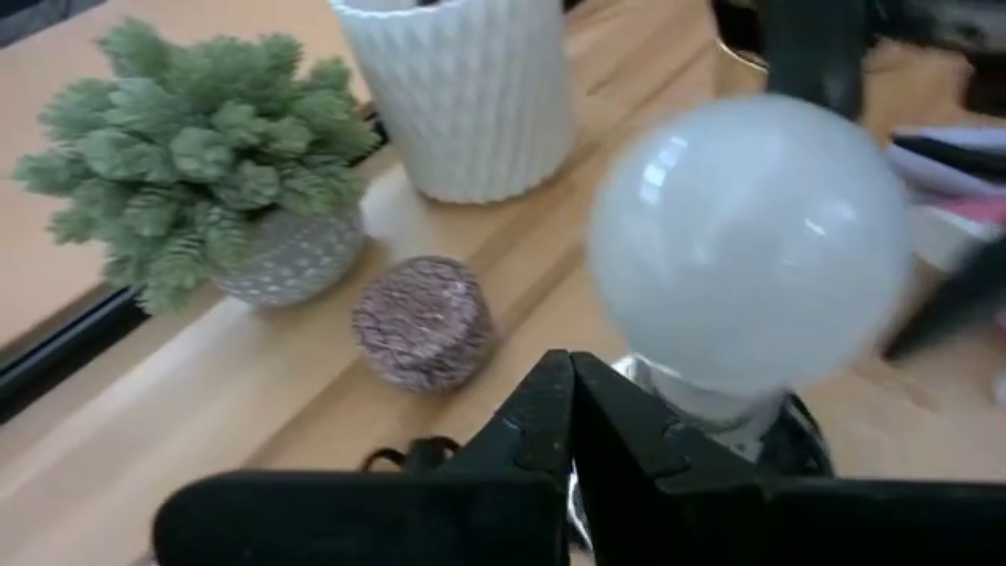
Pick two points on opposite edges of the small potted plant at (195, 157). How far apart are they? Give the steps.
Physical size ≈ 11.8 cm
Opposite edges: (182, 304), (207, 41)
Size in the image = √((207 − 182)² + (304 − 41)²) = 264 px
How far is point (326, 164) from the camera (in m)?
0.242
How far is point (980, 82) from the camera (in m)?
0.139
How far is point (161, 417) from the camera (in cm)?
26.3
